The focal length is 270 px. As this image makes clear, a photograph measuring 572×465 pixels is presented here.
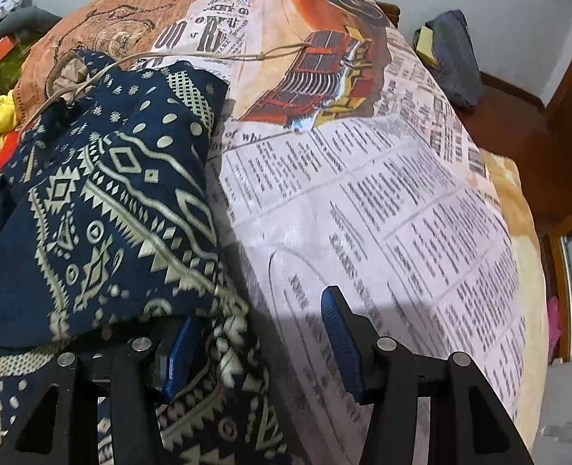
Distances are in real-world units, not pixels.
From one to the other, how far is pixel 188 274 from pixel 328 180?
0.324ft

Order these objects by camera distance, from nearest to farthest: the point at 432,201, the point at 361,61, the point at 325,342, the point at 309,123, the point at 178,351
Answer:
the point at 178,351
the point at 325,342
the point at 432,201
the point at 309,123
the point at 361,61

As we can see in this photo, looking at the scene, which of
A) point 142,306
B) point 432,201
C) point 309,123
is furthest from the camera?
point 309,123

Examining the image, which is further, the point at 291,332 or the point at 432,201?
the point at 432,201

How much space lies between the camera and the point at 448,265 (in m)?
0.127

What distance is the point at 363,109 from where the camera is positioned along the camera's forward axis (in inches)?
8.39

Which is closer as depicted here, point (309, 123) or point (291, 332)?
point (291, 332)

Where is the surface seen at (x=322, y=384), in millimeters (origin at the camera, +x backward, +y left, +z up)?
(-111, -18, -72)

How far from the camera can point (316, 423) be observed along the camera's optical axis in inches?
4.01

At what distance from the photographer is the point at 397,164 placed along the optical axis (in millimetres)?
163

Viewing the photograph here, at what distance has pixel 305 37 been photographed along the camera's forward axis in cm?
28.5

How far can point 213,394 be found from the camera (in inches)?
3.87

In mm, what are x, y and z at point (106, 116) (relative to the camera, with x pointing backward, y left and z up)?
(-163, 142, 93)

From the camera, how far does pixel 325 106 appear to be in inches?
8.16

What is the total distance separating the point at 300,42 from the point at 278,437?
15.05 inches

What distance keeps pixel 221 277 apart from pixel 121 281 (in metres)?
0.046

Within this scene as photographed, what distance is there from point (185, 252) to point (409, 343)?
113 millimetres

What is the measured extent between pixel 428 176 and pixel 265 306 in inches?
5.33

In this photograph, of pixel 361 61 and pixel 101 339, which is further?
pixel 361 61

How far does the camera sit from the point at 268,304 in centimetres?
13.0

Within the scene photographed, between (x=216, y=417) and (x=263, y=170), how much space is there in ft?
0.445

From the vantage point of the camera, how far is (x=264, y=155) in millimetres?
162

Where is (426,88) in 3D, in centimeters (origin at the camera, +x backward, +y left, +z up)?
(-24.4, -16.7, 16.3)
